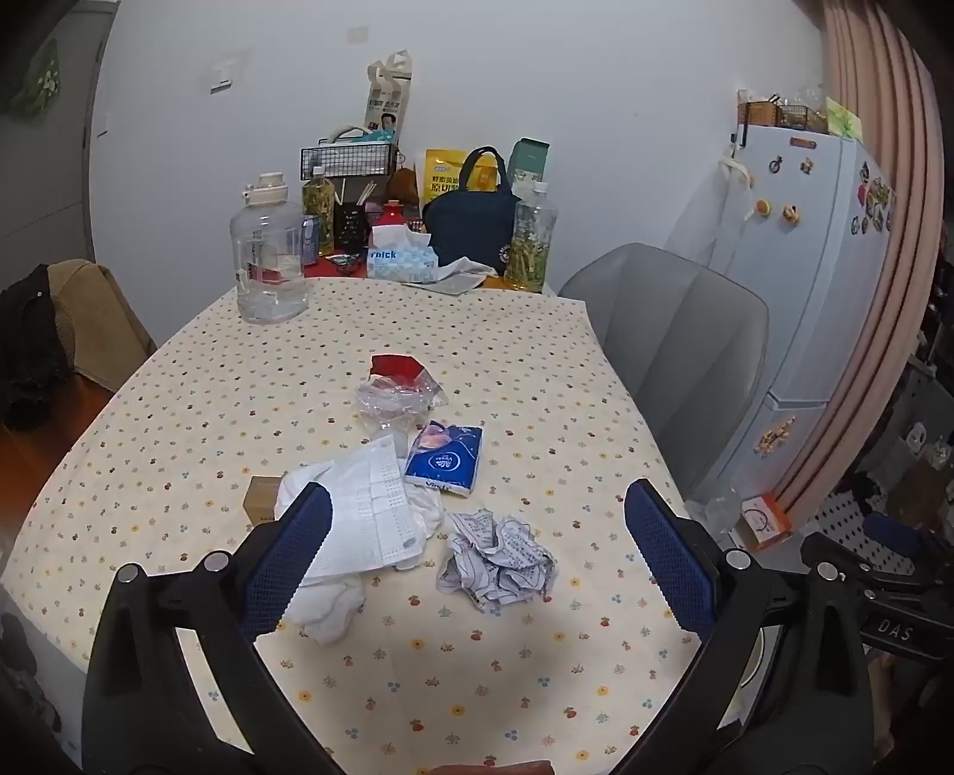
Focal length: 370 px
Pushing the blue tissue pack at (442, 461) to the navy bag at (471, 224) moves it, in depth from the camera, farther
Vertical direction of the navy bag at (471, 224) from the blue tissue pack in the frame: up
